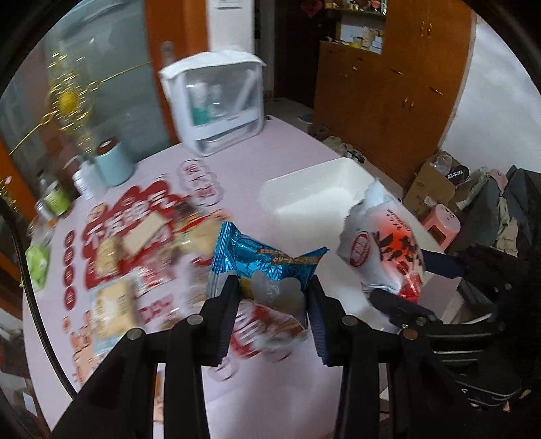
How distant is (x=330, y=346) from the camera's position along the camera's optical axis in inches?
2.63

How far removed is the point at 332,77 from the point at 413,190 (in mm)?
1297

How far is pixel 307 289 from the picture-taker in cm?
10.6

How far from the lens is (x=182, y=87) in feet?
1.270

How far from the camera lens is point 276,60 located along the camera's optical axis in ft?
7.853

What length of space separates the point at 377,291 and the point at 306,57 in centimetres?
301.5

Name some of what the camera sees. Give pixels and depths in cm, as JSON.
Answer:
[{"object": "pale blue cup", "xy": [112, 162], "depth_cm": 46.2}, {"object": "bin", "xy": [314, 192], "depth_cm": 47.1}, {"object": "pink table", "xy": [264, 385], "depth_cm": 25.2}, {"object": "small blue packet", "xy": [266, 260], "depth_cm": 11.0}]

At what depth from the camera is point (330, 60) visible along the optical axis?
1430mm

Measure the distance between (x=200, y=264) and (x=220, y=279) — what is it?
27.7 centimetres

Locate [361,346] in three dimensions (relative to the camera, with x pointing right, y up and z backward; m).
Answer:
(0.033, -0.042, -0.061)

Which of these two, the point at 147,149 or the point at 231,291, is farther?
the point at 147,149

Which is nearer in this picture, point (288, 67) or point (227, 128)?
point (227, 128)

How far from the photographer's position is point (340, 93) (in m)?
1.597

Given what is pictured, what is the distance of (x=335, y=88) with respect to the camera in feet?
5.297

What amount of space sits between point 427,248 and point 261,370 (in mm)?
367

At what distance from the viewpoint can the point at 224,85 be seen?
46.6cm

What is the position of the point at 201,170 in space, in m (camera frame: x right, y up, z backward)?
(-0.190, 0.166, -0.547)

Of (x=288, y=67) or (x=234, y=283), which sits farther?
(x=288, y=67)
